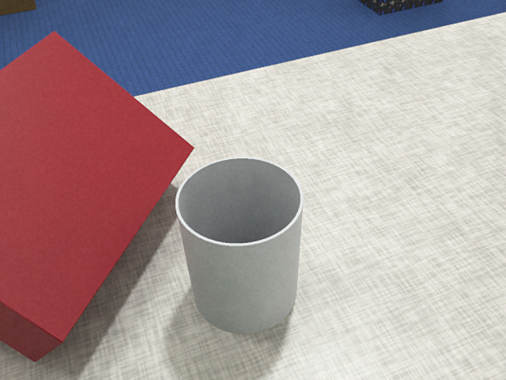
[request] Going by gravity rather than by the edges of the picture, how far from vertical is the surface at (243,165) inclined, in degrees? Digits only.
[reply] 1
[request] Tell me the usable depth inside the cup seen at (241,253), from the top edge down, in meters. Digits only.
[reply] 0.06
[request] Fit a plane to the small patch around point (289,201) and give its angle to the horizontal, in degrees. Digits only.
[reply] 89
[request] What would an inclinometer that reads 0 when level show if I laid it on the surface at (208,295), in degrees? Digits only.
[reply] 89
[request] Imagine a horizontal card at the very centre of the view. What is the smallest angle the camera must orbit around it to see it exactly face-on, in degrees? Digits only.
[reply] 47
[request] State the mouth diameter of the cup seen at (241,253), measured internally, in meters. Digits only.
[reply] 0.06
